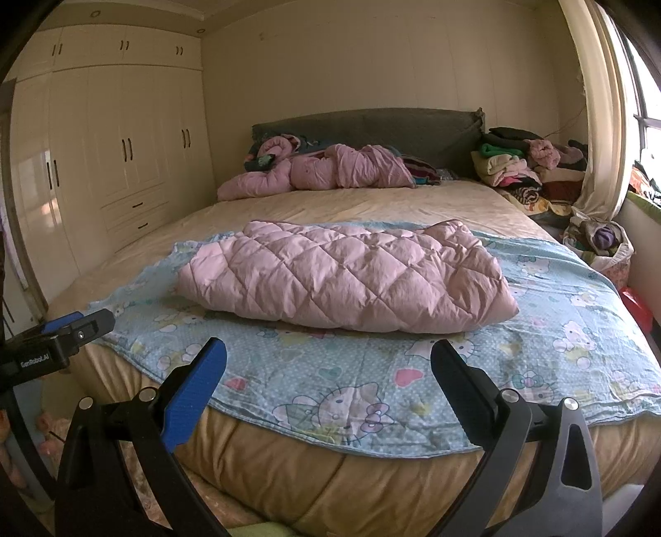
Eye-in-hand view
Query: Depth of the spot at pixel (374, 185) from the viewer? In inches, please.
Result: 59.5
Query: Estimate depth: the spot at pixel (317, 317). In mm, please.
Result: 360
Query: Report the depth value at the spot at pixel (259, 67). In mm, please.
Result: 2023
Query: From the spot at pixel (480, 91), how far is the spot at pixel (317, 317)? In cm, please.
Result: 259.7
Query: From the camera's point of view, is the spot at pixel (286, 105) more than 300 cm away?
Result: no
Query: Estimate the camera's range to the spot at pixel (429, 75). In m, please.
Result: 1.703
